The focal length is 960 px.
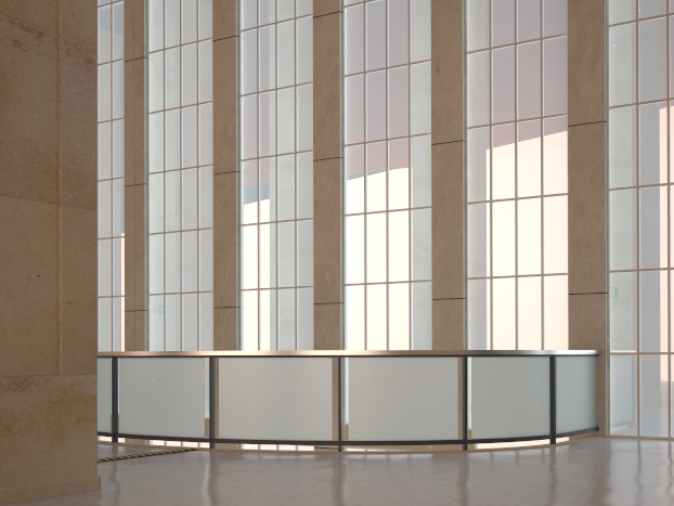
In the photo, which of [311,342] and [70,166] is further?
[311,342]

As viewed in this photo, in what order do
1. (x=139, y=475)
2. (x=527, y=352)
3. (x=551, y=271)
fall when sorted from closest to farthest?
(x=139, y=475), (x=527, y=352), (x=551, y=271)

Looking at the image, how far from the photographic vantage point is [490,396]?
54.5 feet

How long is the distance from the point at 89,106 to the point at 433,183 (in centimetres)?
1078

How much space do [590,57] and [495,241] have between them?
13.9 feet

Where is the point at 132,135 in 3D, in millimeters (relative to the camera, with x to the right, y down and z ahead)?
(-5670, -3217, 27584)

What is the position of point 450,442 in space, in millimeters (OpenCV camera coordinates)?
(1958, 3276, 16309)

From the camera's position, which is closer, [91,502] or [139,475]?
[91,502]

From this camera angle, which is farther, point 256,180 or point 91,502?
point 256,180

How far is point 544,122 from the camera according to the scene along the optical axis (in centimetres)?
2057

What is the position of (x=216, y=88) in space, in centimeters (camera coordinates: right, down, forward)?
(-314, -427, 2590)

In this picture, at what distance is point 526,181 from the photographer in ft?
67.9

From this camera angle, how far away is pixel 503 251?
20843 mm

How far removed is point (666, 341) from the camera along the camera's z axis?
18.6 metres

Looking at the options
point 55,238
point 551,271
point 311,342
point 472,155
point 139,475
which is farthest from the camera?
point 311,342

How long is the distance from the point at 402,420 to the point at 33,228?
7.34 m

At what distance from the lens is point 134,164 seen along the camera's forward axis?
27.5 m

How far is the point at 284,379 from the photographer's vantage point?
54.5 feet

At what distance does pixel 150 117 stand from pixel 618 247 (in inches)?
552

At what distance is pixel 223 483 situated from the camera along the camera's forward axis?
490 inches

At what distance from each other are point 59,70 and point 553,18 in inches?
472

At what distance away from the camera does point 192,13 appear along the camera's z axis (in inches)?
1056

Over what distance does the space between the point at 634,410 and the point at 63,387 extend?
11.8 m
